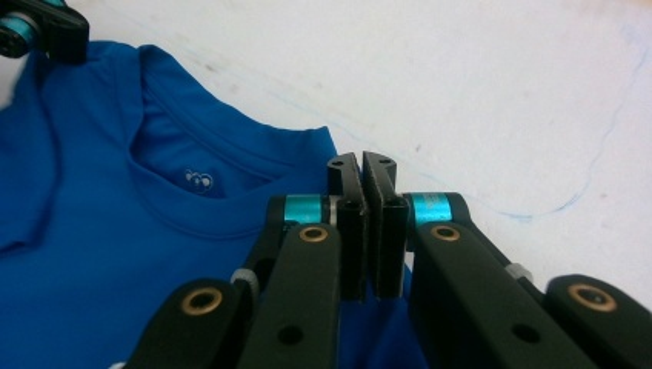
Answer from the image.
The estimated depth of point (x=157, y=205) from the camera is seventeen centimetres.
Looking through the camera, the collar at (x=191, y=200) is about seventeen centimetres away.
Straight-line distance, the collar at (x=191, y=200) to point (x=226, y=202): two centimetres.
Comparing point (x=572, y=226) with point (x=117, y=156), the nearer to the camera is point (x=572, y=226).
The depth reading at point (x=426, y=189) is seventeen centimetres.
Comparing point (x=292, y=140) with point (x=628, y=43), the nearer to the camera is point (x=292, y=140).
